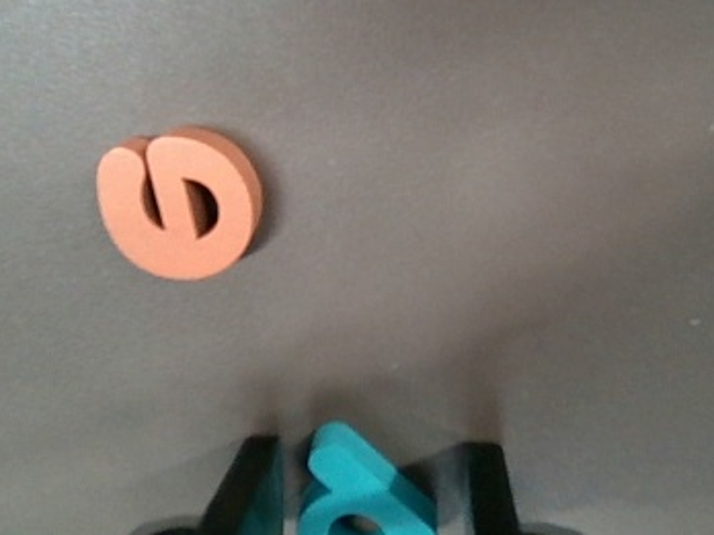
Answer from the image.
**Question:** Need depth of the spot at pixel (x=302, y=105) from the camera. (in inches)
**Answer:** About 5 in from the camera.

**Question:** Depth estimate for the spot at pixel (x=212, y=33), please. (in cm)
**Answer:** I'd estimate 13 cm.

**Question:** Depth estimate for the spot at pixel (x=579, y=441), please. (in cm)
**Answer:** Close to 15 cm.

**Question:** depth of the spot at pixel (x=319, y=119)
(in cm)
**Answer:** The spot at pixel (x=319, y=119) sits about 13 cm away.

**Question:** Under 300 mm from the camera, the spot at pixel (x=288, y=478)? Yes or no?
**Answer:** yes

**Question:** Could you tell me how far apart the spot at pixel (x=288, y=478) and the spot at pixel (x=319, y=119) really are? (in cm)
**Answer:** The distance is about 7 cm.

